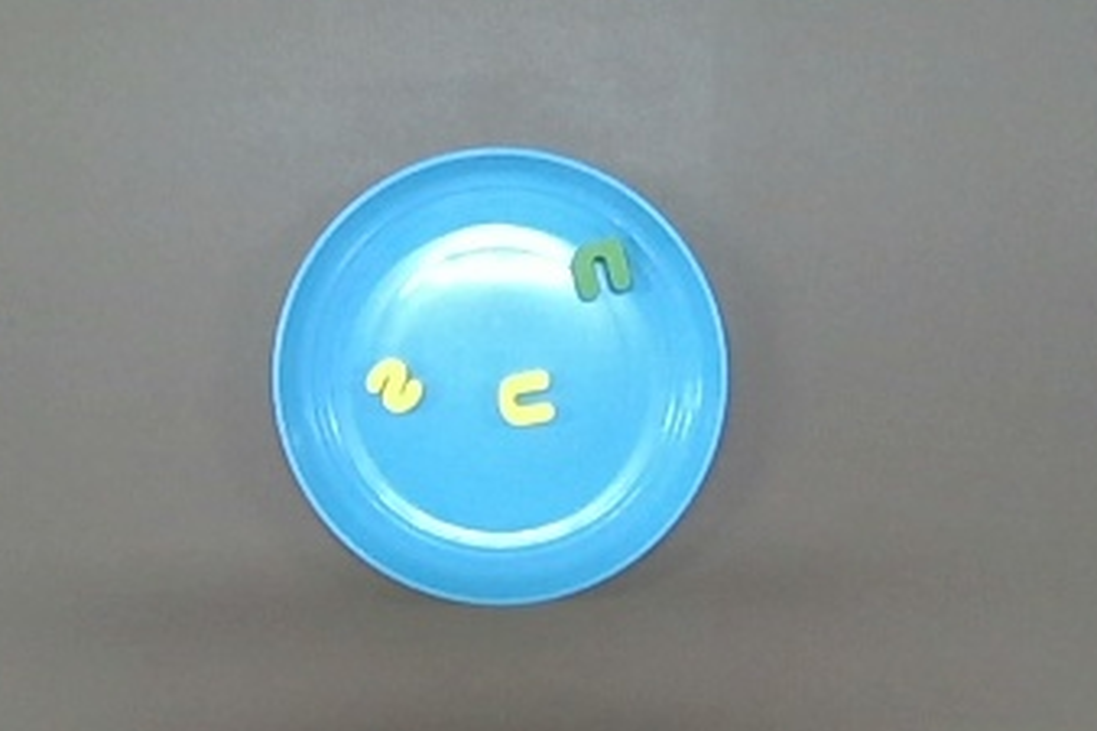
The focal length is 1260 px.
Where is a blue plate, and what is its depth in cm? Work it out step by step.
Position in the image: (475, 501)
Edge pixels: (274, 378), (728, 378)
Size in the image = 728 − 274 = 454 px
Physical size ≈ 19.8 cm
Distance = focal length × physical size ÷ size in the image = 1260 × 19.8 ÷ 454 = 55.0 cm
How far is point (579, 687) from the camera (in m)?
0.60
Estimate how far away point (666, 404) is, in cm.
56.2
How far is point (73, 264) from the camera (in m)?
0.56
